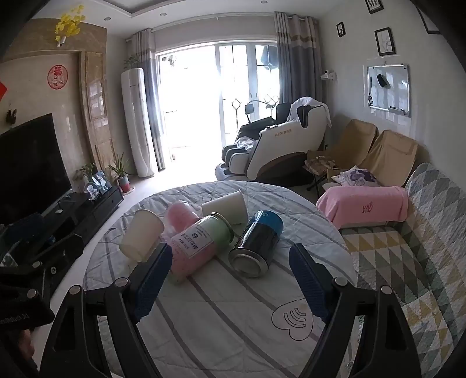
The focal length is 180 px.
Q1. Where along the depth axis is the white paper cup at (141, 238), counting from the camera?
(A) 30 centimeters
(B) 65 centimeters
(C) 14 centimeters
A1. (A) 30 centimeters

Q2. Where along the depth axis is the pink cup at (180, 215), counting from the camera?
(A) 20 centimeters
(B) 12 centimeters
(C) 34 centimeters
(D) 58 centimeters
A2. (C) 34 centimeters

Q3. Where along the depth axis is the blue can at (251, 256), counting from the camera?
(A) 24 centimeters
(B) 12 centimeters
A3. (A) 24 centimeters

Q4. How about the blue can at (251, 256), does it exceed 2 centimeters across?
(A) No
(B) Yes
A4. (B) Yes

